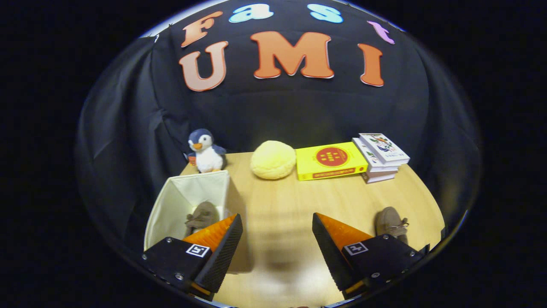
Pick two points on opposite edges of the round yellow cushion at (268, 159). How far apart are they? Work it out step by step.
Physical size ≈ 16.1 cm
Opposite edges: (250, 158), (296, 162)
Size in pixels = √((296 − 250)² + (162 − 158)²) = 46 px
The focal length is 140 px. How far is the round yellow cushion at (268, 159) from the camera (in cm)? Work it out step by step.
Distance = focal length × physical size ÷ size in pixels = 140 × 16.1 ÷ 46 = 49.0 cm
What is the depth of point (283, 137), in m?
0.747
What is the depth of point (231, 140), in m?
0.796
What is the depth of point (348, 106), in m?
0.603
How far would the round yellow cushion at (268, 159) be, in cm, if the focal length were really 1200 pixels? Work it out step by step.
Distance = focal length × physical size ÷ size in pixels = 1200 × 16.1 ÷ 46 = 420.0 cm
